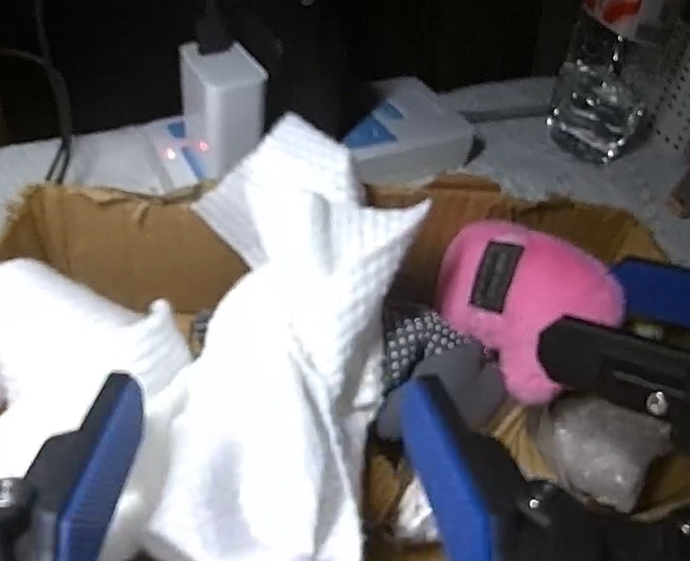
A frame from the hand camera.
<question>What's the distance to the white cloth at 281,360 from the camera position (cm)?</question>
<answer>14.9</answer>
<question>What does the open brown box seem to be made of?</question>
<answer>It seems to be made of cardboard.</answer>
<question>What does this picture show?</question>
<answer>Blue and black gripper fingers reach over an open box holding crumpled white material, a pink plush item and other objects, with a clear bottle and white devices behind it.</answer>
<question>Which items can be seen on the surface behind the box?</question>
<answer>A clear bottle, white box-like devices and dark cables.</answer>
